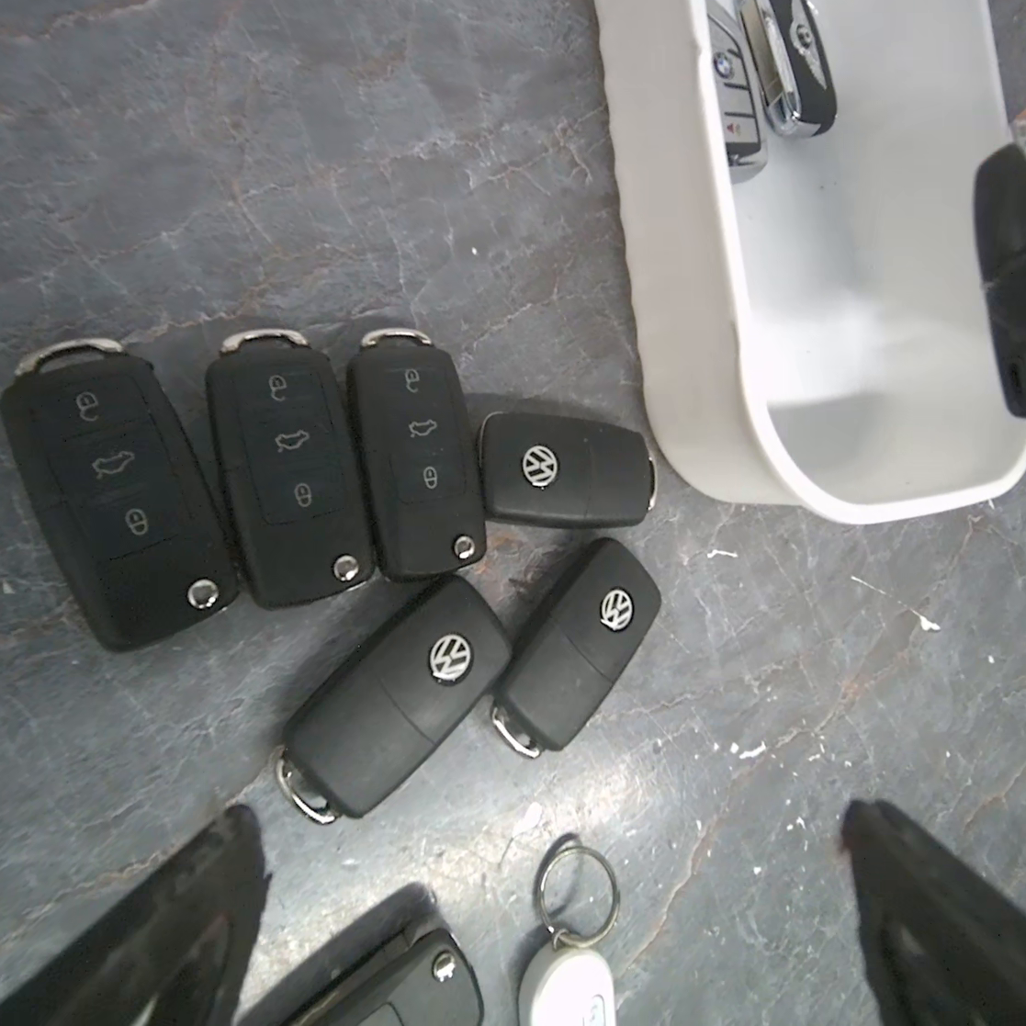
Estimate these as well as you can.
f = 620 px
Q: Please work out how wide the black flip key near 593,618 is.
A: ~3.5 cm.
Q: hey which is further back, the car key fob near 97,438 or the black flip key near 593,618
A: The black flip key.
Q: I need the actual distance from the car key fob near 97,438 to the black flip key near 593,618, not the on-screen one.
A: ~14.0 cm.
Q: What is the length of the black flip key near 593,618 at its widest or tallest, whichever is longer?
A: ~6.8 cm.
